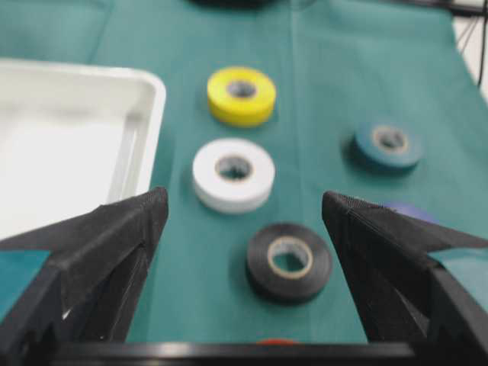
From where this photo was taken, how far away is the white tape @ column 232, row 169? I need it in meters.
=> Roughly 0.462 meters.
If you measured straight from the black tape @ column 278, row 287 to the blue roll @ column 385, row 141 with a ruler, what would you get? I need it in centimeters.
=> Estimated: 21.5 centimeters.
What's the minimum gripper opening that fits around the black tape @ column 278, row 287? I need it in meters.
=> Something like 0.068 meters.
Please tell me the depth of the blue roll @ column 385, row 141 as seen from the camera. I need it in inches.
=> Estimated at 19.7 inches.
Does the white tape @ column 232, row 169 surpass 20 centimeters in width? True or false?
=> false
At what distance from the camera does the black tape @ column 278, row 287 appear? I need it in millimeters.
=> I'd estimate 370 millimeters.
